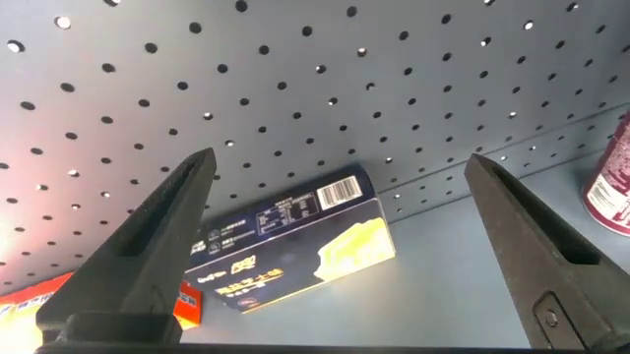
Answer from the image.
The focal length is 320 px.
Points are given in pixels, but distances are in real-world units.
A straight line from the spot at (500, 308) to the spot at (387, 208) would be 12.0 cm long.
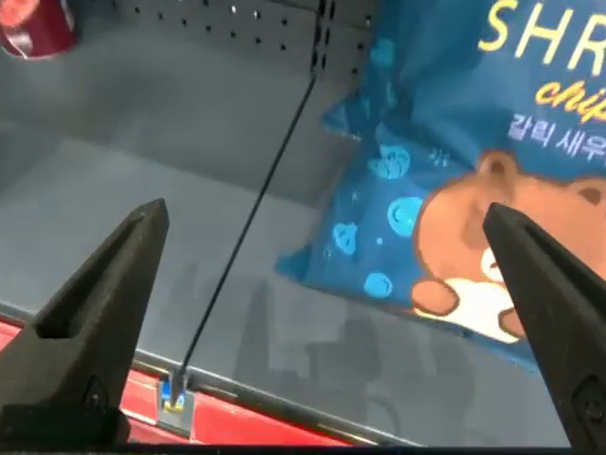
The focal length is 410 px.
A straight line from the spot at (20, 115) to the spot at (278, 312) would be 27.0 cm long.
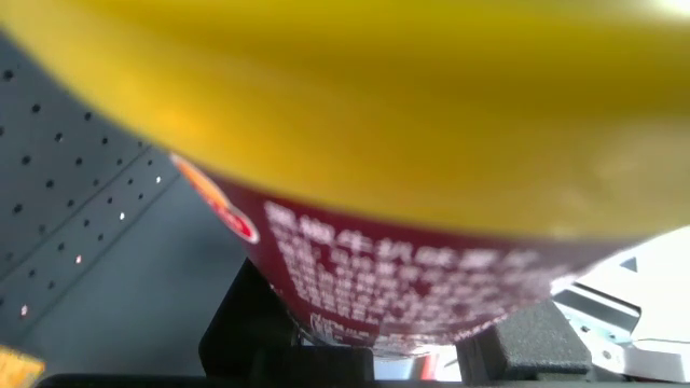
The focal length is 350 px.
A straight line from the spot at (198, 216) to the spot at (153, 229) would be 4.2 cm long.
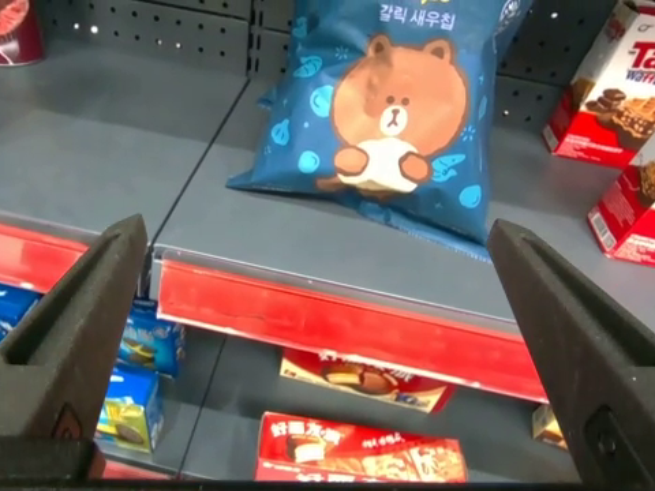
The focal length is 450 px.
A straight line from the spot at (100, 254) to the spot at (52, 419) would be 4.1 cm long.
